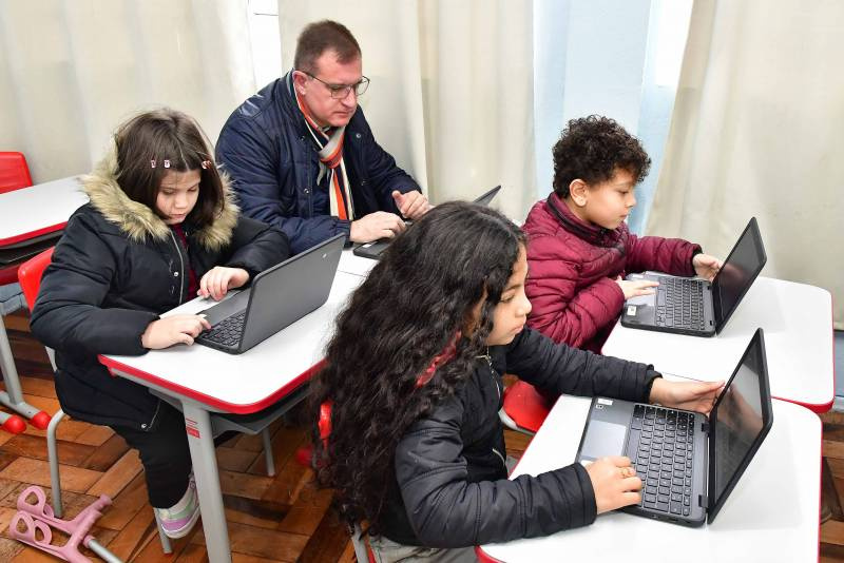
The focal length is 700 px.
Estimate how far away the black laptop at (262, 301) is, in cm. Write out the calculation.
Edges: (197, 342), (341, 255)
Physical size ≈ 36.2 cm
Apparent size = sqrt((341 - 197)^2 + (342 - 255)^2) = 168 px
Depth = focal length * physical size / apparent size = 700 * 36.2 / 168 = 150.8 cm
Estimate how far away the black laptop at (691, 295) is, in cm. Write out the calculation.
Edges: (622, 325), (766, 256)
Physical size ≈ 37.2 cm
Apparent size = sqrt((766 - 622)^2 + (325 - 256)^2) = 160 px
Depth = focal length * physical size / apparent size = 700 * 37.2 / 160 = 162.8 cm
